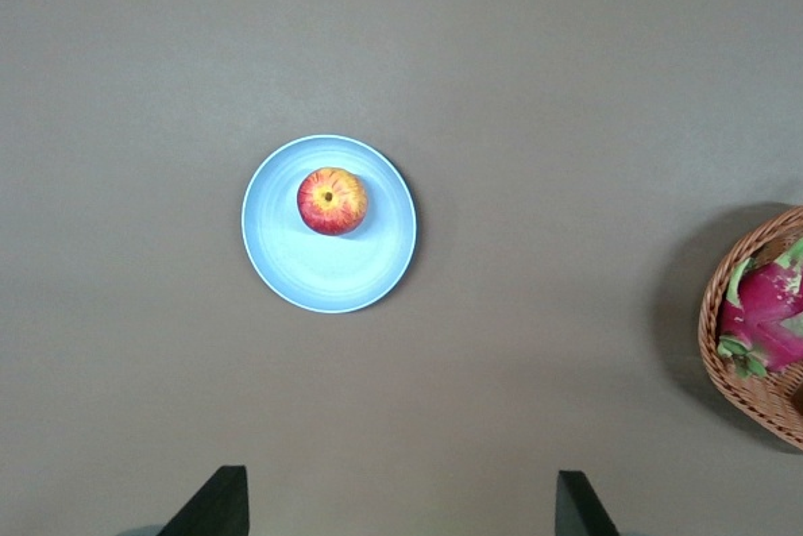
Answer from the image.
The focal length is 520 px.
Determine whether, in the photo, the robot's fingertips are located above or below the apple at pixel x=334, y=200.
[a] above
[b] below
[b] below

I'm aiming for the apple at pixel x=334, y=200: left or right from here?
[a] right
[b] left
[b] left

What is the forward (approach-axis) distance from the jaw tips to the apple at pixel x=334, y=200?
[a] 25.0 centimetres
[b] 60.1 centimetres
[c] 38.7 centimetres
[c] 38.7 centimetres

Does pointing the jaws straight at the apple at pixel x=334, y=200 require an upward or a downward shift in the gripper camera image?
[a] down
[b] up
[b] up

